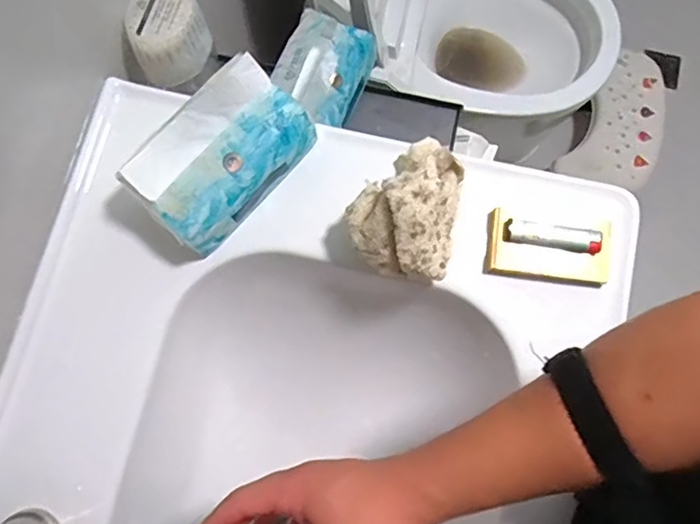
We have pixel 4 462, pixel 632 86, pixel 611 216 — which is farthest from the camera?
pixel 632 86

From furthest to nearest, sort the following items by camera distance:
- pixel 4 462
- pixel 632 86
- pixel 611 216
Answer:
pixel 632 86 > pixel 611 216 > pixel 4 462

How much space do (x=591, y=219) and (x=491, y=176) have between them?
9.3cm

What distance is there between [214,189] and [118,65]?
0.696 ft

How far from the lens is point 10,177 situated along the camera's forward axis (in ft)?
1.592

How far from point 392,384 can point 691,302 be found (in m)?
0.309

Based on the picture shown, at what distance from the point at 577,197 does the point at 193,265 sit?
0.346 metres

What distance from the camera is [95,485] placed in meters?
0.466

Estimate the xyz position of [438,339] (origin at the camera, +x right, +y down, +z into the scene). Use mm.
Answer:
(81, 72, 526)

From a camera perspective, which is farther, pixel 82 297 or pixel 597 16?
pixel 597 16

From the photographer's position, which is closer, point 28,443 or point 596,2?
point 28,443

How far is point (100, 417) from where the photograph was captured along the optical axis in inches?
18.85

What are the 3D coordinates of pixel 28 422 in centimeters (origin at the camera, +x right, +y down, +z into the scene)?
(-25.9, 12.9, 45.5)

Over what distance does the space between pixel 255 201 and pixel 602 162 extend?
1.035m

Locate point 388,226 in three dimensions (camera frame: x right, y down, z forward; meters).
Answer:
(0.030, -0.028, 0.442)

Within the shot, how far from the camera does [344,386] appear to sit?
1.860ft

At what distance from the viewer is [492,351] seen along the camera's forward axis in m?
0.508

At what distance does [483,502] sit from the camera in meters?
0.343

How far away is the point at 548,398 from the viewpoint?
0.330m

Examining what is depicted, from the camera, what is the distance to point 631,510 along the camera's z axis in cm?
32.0

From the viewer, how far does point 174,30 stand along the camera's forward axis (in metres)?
0.531

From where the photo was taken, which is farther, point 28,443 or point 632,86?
point 632,86

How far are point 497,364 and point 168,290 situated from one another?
30.1 centimetres
